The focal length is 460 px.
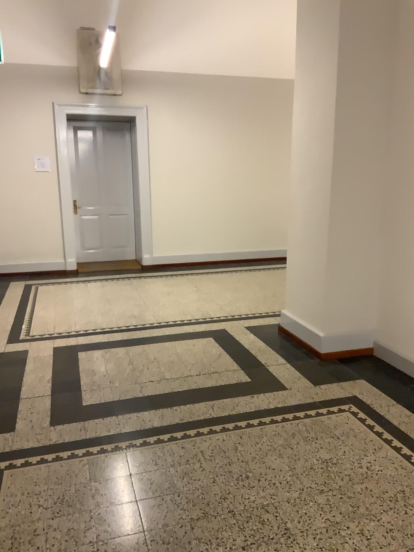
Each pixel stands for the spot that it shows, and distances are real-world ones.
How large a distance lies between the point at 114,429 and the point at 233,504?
918 mm

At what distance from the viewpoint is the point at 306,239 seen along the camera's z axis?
394 centimetres

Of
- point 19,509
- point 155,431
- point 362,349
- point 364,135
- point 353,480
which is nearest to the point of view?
point 19,509

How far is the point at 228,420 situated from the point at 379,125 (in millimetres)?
2464

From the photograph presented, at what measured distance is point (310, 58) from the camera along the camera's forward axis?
140 inches

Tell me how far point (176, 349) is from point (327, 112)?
227 cm

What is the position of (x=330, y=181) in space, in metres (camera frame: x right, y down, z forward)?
(0.96, -0.69, 3.56)

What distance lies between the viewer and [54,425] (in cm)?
277

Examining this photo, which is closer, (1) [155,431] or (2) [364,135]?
(1) [155,431]

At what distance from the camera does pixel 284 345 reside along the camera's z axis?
4055mm

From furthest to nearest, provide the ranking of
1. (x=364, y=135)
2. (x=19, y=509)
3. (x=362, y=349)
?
(x=362, y=349), (x=364, y=135), (x=19, y=509)

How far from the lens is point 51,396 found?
10.2 feet

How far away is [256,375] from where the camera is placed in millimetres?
3451

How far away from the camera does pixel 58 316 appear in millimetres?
4809

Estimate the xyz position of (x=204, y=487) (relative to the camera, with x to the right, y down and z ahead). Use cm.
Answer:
(-1, 105, 223)

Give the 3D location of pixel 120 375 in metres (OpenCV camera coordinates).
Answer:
(-0.64, 0.79, 3.45)

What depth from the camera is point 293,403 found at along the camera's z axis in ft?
9.93

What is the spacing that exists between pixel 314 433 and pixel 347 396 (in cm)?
55

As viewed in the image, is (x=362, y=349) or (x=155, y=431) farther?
(x=362, y=349)

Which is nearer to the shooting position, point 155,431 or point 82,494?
point 82,494

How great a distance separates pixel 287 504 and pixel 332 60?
305cm

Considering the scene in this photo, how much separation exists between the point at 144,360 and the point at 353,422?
1.69 metres

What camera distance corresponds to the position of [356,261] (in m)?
3.69
